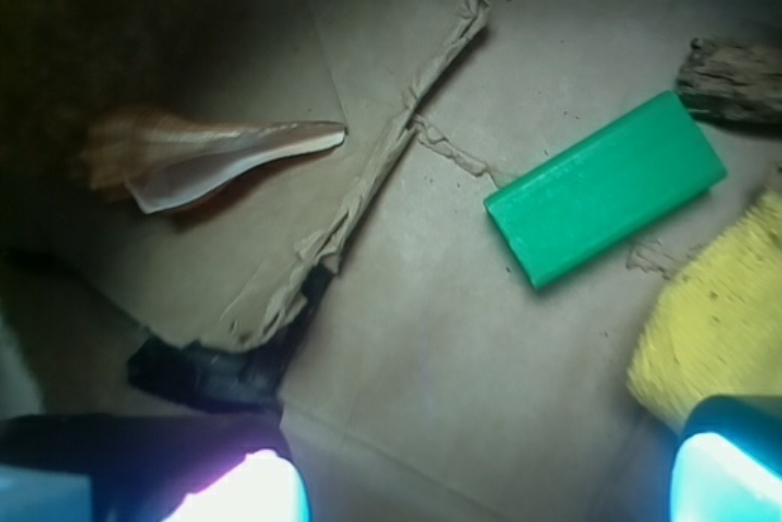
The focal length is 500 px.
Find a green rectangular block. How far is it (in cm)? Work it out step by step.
Pixel: (650, 161)
Edge pixels: (510, 245), (699, 132)
Apparent size = sqrt((699 - 510)**2 + (245 - 132)**2) = 220 px
Actual size ~ 6.0 cm
Depth = focal length * actual size / apparent size = 500 * 6.0 / 220 = 13.6 cm
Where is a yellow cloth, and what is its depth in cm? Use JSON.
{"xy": [730, 330], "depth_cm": 11.9}
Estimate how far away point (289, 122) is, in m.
0.156
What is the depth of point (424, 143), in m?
0.153
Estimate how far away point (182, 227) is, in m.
0.157
